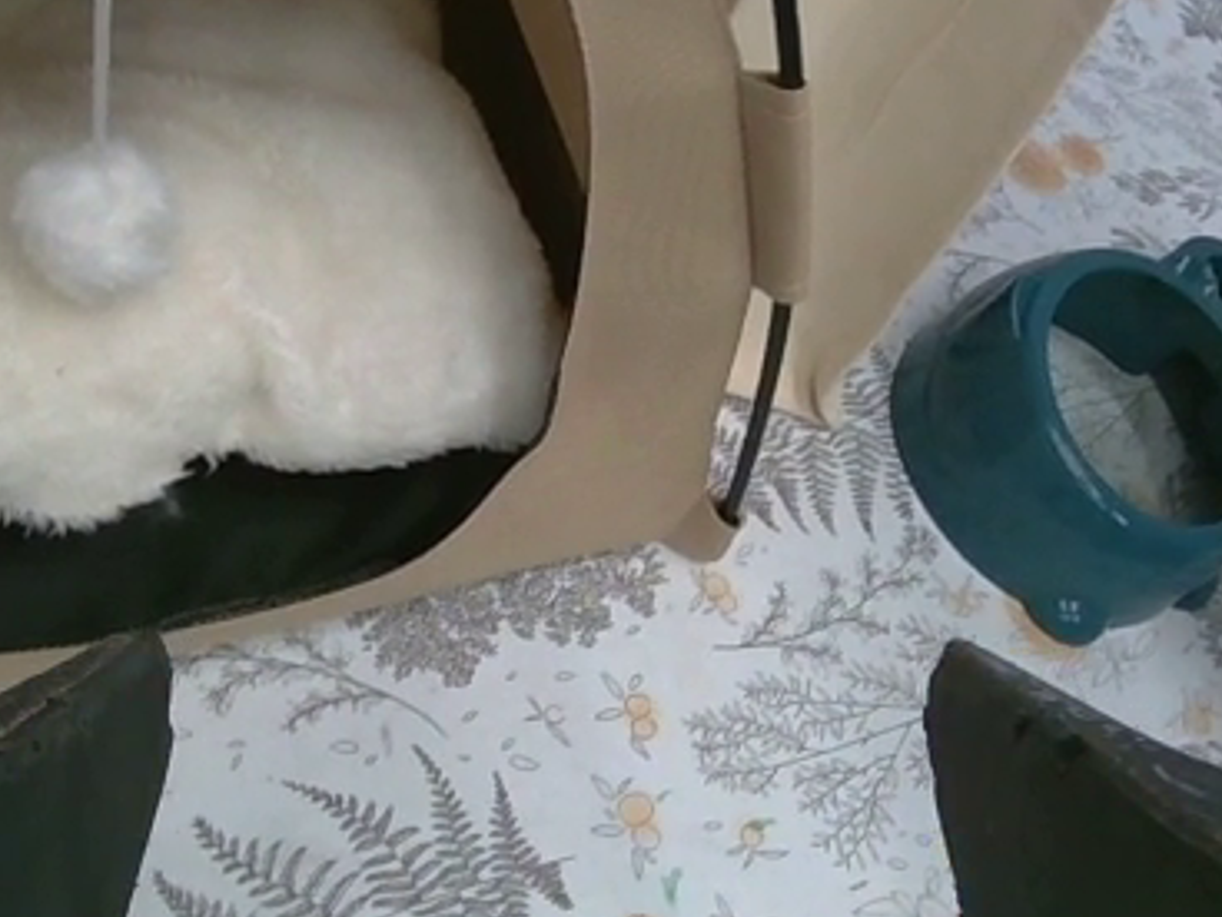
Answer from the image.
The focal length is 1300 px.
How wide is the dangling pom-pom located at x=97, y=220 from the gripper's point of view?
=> About 37 millimeters, judging by the image.
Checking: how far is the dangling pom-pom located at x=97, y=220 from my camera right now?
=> Somewhere near 312 millimeters.
